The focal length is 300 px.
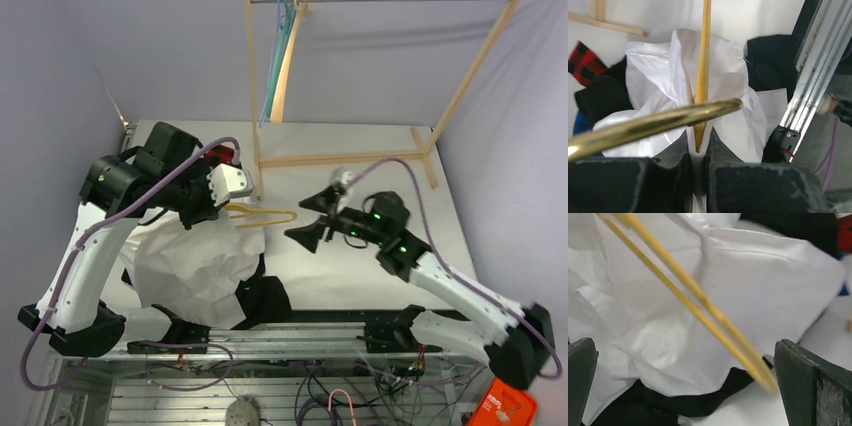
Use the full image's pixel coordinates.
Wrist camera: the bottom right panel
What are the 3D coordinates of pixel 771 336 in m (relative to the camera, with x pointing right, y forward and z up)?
(0.076, 0.383, -0.021)

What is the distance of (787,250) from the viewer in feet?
1.088

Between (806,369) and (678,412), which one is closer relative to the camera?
(806,369)

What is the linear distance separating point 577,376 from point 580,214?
128 millimetres

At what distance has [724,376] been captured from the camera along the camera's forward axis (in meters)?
0.374

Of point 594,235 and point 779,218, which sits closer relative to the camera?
point 594,235

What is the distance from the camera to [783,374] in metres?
0.137

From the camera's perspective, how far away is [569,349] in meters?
0.121

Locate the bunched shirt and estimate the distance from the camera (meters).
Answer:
[767,286], 0.340 meters

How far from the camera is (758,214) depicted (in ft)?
1.382

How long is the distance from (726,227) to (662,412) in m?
0.255

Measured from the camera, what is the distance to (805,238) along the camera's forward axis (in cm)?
43.5

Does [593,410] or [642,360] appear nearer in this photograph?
[642,360]

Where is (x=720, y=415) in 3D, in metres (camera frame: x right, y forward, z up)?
(0.014, 0.401, -0.125)

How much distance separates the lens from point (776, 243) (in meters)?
0.325

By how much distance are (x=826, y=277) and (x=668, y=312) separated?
202 mm

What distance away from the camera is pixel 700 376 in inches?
13.92
